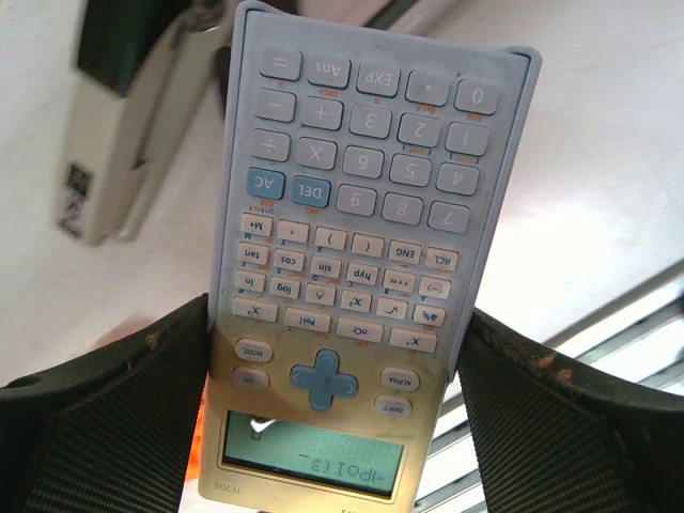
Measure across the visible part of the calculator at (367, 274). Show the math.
Physical size ≈ 7.7 cm
Opposite edges: (216, 249), (476, 293)
Apparent size = √((476 − 216)² + (293 − 249)²) = 264 px
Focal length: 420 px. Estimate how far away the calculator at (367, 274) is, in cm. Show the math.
Distance from the camera = focal length × physical size / apparent size = 420 × 7.7 / 264 = 12.2 cm
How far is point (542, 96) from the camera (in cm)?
19.7
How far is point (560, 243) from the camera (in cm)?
21.1
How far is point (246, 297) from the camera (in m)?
0.127
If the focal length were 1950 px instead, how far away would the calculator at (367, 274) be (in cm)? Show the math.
Distance from the camera = focal length × physical size / apparent size = 1950 × 7.7 / 264 = 56.9 cm
